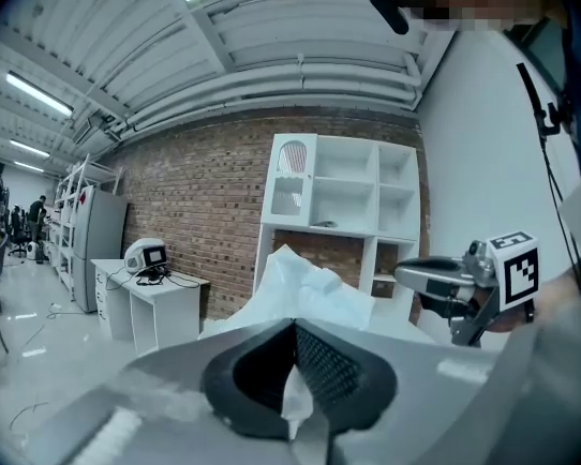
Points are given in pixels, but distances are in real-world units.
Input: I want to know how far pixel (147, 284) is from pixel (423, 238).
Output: roughly 2101 mm
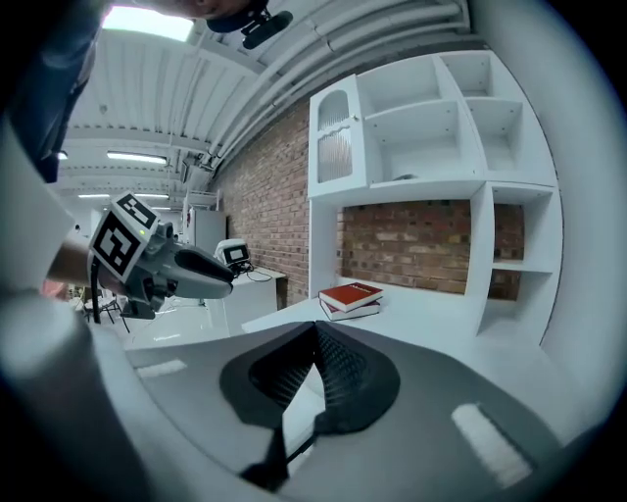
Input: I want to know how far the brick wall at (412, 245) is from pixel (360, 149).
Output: roughly 528 mm
